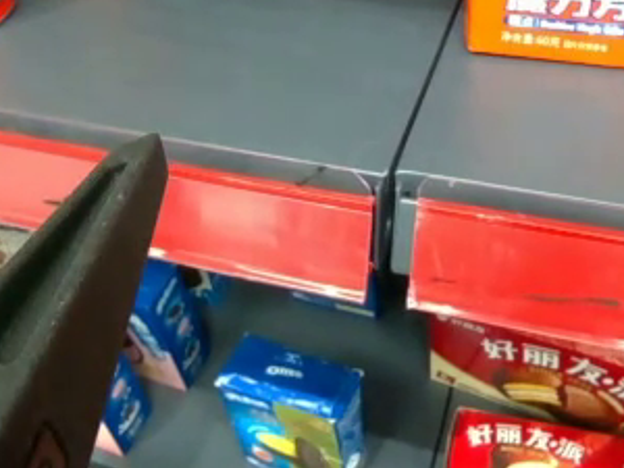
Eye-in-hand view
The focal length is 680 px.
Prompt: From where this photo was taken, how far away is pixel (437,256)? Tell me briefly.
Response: The z-distance from the camera to pixel (437,256) is 23.8 cm.

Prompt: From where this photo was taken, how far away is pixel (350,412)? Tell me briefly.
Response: The z-distance from the camera to pixel (350,412) is 51.7 cm.

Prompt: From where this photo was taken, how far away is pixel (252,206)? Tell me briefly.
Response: The z-distance from the camera to pixel (252,206) is 25.8 cm.

